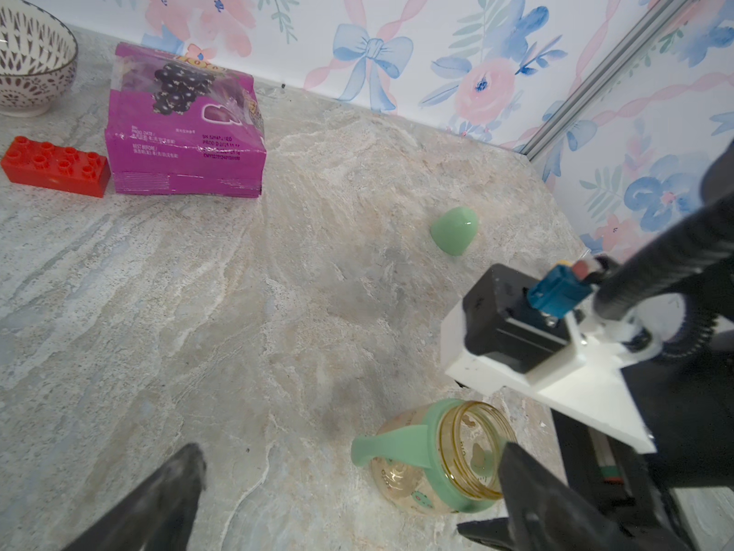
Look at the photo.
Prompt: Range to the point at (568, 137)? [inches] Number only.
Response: 30.3

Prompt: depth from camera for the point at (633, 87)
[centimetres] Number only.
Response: 66.6

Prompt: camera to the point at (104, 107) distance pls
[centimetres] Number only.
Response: 32.2

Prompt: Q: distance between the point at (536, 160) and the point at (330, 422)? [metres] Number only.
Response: 0.841

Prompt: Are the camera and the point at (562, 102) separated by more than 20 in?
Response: Yes.

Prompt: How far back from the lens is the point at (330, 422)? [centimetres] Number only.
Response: 26.5

